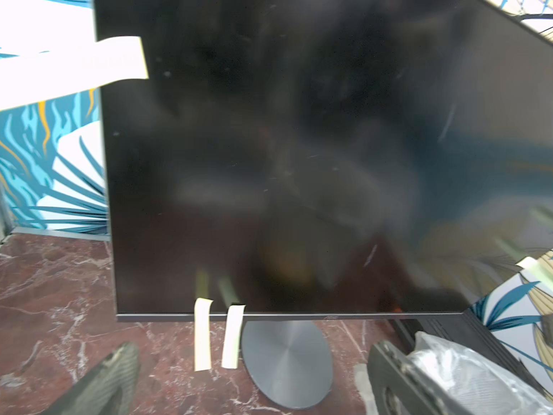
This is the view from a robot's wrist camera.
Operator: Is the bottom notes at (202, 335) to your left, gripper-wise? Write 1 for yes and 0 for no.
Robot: 1
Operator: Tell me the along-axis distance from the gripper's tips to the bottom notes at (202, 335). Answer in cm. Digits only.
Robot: 13.1
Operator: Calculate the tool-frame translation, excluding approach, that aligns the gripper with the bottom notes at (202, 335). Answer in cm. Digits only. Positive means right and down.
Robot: (-6.0, 16.0)
